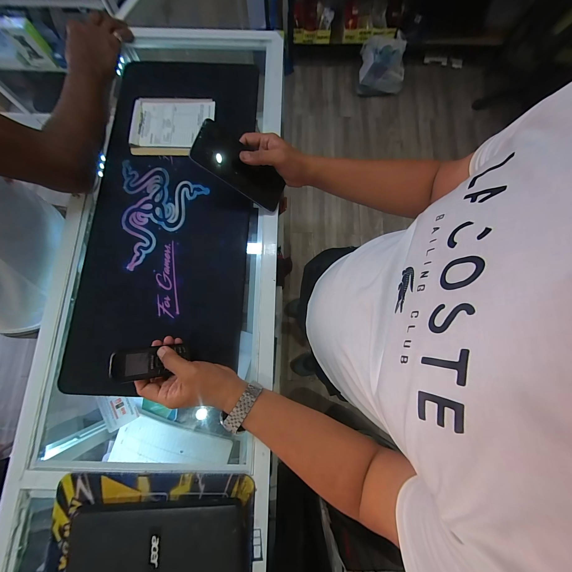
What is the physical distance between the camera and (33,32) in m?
1.150

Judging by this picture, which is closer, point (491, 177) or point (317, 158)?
point (491, 177)

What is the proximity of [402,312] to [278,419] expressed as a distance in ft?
0.759

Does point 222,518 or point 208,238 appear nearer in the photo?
point 222,518

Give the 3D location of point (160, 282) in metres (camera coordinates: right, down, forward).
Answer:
(-0.229, -0.006, 0.449)

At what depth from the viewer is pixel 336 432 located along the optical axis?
35.8 centimetres

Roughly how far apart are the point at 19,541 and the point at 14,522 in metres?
0.050

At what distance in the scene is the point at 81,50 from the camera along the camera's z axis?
1.599ft

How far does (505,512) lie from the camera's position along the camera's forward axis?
0.138 m

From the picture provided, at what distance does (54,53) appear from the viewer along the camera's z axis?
121.7cm

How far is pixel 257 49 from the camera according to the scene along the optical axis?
23.49 inches

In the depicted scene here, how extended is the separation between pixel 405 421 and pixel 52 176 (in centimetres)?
62.0

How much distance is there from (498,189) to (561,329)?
13.8 centimetres

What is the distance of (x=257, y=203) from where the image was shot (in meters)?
0.460

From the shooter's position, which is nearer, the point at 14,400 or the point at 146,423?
the point at 146,423

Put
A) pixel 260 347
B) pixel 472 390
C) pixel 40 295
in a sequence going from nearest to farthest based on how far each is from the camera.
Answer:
pixel 472 390
pixel 260 347
pixel 40 295

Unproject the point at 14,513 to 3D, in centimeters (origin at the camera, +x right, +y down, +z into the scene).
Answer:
(-41.0, 34.4, 37.2)

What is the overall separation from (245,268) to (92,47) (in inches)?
22.25

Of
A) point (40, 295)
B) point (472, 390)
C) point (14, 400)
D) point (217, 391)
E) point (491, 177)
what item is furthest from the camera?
point (14, 400)

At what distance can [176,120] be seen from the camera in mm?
517

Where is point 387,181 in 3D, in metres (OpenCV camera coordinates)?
(0.179, -0.183, 0.433)

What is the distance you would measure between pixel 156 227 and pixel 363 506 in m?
0.543

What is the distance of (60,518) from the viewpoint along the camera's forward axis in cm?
36.9
